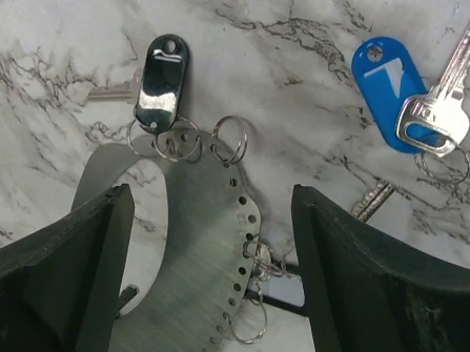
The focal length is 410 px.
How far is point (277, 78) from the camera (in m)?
0.183
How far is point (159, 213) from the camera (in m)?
0.230
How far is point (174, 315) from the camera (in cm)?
23.9
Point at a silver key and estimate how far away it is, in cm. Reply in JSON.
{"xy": [450, 105], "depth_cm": 15.5}
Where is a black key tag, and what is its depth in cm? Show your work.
Location: (162, 81)
Opposite edges: (150, 132), (173, 35)
Span in the image = √((173 − 150)² + (132 − 35)²) = 100 px
Actual span ≈ 4.9 cm
Distance = focal length × actual span ÷ span in the image = 410 × 4.9 ÷ 100 = 20.1 cm
